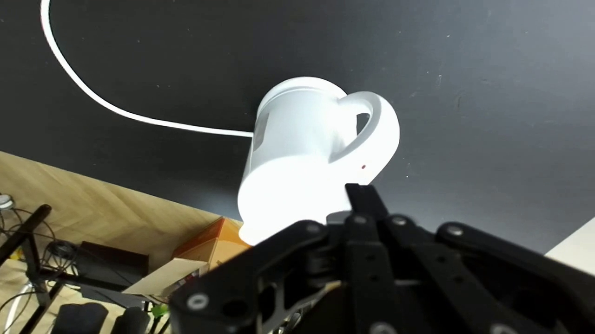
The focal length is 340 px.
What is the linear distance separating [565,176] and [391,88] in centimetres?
30.4

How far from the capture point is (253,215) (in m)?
0.34

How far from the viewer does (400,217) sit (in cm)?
13.0

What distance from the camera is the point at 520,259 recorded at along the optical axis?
0.10m

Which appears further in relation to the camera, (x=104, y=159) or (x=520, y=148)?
(x=104, y=159)

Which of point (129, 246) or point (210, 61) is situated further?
point (129, 246)

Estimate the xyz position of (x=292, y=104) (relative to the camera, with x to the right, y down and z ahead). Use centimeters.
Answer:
(-0.8, -7.3, 38.3)

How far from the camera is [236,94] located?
0.46m

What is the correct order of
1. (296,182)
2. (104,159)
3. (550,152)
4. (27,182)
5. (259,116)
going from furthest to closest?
(27,182), (104,159), (550,152), (259,116), (296,182)

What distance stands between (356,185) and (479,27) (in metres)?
0.33

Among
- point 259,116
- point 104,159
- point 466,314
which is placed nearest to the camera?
point 466,314

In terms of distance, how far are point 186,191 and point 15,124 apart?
265 mm

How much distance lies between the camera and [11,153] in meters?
0.54

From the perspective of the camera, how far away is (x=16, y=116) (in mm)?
500

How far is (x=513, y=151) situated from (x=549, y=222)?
0.564 ft

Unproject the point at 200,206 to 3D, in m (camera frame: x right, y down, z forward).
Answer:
(-0.172, 0.065, 0.593)

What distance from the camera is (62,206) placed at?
1.74m

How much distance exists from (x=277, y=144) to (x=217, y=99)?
0.589 ft

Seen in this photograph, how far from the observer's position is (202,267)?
4.894 ft

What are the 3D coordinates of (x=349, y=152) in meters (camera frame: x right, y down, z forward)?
(0.045, -0.015, 0.304)

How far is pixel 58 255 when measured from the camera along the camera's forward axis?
190.2 cm

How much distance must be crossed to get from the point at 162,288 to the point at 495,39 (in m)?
1.63
